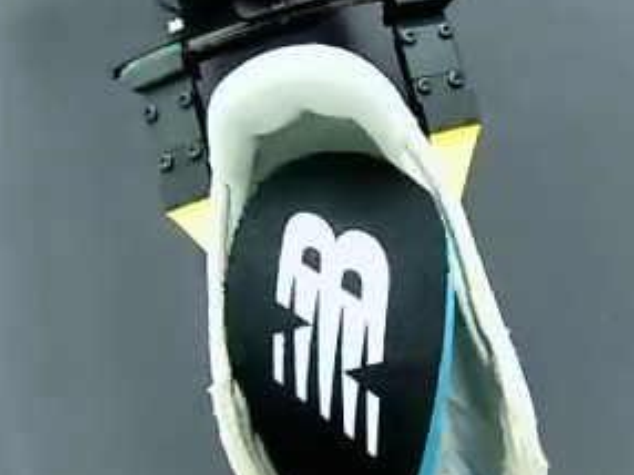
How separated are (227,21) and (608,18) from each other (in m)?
0.208

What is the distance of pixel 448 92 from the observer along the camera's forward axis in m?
0.162

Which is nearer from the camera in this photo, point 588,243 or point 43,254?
point 588,243

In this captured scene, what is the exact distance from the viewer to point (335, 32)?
0.236 meters

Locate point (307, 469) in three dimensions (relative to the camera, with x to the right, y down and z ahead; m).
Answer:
(-0.004, 0.058, 0.109)

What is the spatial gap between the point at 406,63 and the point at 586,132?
106mm

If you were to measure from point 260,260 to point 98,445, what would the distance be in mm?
176

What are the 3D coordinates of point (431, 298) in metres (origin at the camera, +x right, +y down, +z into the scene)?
(0.027, 0.014, 0.106)

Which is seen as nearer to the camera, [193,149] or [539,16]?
[193,149]

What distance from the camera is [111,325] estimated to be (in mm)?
227

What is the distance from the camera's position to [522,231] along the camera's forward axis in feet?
0.651

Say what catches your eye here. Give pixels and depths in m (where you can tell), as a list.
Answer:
- black insole (329, 351): 0.111 m
- white sneaker (502, 447)

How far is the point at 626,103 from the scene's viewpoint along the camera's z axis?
0.661 ft

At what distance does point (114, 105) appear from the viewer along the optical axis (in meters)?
0.255

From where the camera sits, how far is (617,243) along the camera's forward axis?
18.9 cm

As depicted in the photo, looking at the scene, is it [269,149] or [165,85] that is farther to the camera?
[165,85]

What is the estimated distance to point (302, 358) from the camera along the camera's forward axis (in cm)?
11.2

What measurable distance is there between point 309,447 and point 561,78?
213 mm
